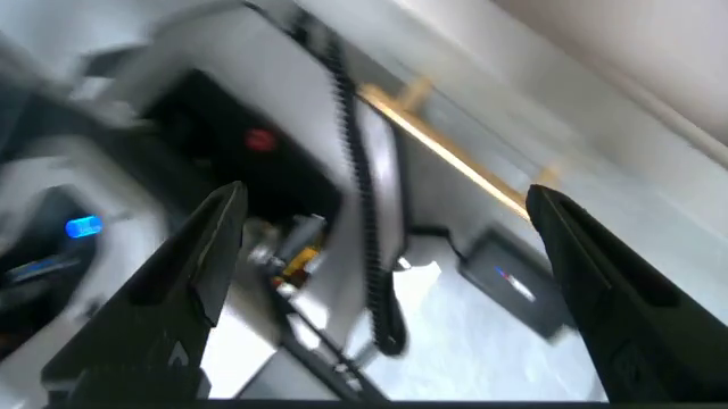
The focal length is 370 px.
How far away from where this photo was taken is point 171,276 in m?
0.080

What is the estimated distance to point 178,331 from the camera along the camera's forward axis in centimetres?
7.7
